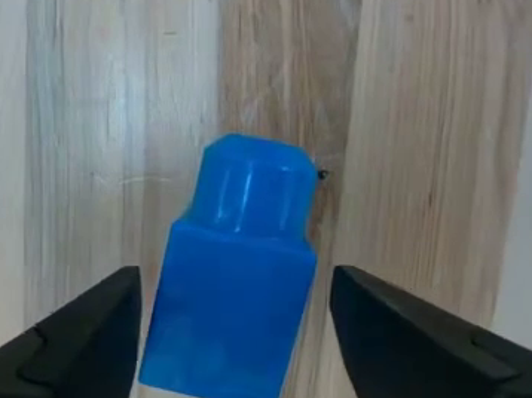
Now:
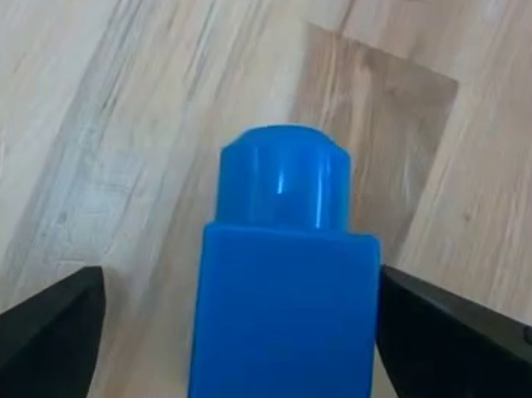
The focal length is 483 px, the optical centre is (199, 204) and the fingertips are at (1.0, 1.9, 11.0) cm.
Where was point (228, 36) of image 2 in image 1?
out of view
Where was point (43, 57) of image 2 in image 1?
out of view
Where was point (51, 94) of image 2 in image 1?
[7, 38]
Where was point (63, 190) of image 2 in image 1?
[49, 119]
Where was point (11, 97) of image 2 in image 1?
out of view
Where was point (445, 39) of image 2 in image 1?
out of view
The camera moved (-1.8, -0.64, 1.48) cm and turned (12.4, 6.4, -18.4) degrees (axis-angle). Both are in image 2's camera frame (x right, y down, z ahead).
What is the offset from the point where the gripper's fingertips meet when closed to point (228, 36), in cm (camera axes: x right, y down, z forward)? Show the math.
In image 1: out of view, so can't triangulate
Estimated depth: about 12.0 cm
Right of the camera = (x - centre x) * depth / focal length = (228 - 199) * 12.0 / 483 = 0.7 cm
Down from the camera = (y - centre y) * depth / focal length = (36 - 204) * 12.0 / 483 = -4.2 cm
Offset = (right, down, depth) - fingertips = (0.7, -4.2, 12.0) - (1.0, 1.9, 11.0) = (-0.3, -6.1, 1.0) cm
Is that point where the fingertips would close? no
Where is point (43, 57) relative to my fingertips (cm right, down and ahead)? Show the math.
In image 1: out of view, so can't triangulate
Estimated depth: about 11.9 cm
Right of the camera = (x - centre x) * depth / focal length = (43 - 199) * 11.9 / 483 = -3.8 cm
Down from the camera = (y - centre y) * depth / focal length = (57 - 204) * 11.9 / 483 = -3.6 cm
Offset = (right, down, depth) - fingertips = (-3.8, -3.6, 11.9) - (1.0, 1.9, 11.0) = (-4.8, -5.5, 0.9) cm
Is that point where the fingertips would close? no
